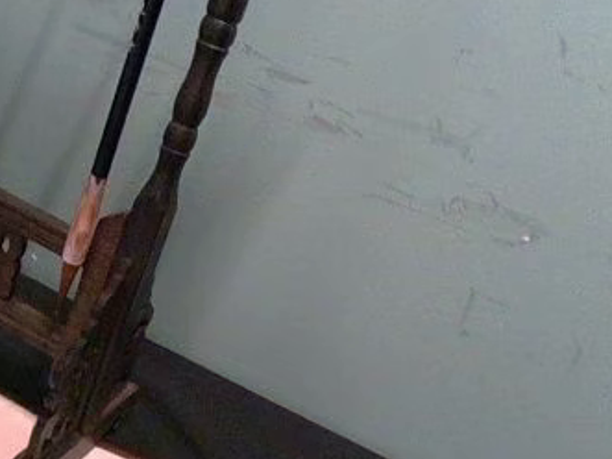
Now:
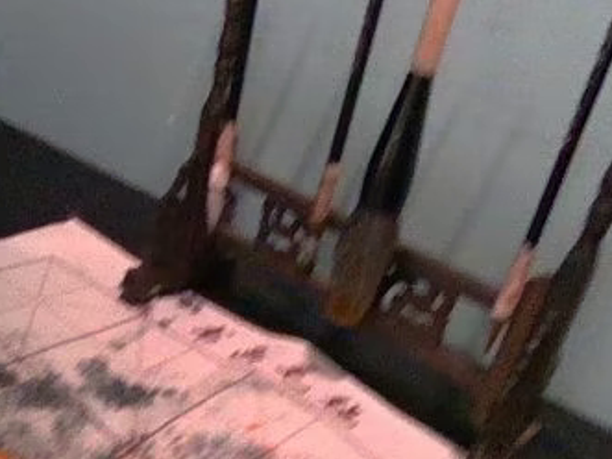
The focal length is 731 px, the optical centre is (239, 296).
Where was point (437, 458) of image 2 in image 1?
[12, 437]
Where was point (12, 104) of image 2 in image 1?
out of view
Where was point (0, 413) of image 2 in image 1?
out of view
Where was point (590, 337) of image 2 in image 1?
[202, 281]
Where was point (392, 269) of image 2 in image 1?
out of view
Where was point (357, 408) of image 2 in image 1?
out of view
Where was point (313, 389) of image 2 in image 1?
out of view
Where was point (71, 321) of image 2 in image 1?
out of view
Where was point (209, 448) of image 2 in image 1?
out of view
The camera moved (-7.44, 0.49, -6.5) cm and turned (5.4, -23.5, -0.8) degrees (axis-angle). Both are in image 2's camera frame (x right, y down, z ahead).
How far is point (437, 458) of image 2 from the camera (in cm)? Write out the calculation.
In image 1: (12, 437)
Lens distortion: small
Corrected for the turn = (12, 437) rotated by (-5.4, 23.5, 0.8) degrees = (315, 503)
Disparity in x = 315 - 437 = -122 px
Pixels from centre = 315 - 239 = 76 px
Depth = (focal length * move right - pixels from centre * move ahead) / disparity = (731 * (-7.44) - 76 * (-6.5)) / (-122) = (-5438.64 - (-494)) / (-122) = -4944.64 / (-122) = 40.5 cm
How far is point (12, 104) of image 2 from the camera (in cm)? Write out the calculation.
In image 1: out of view, so can't triangulate
Estimated depth ~ 81.1 cm
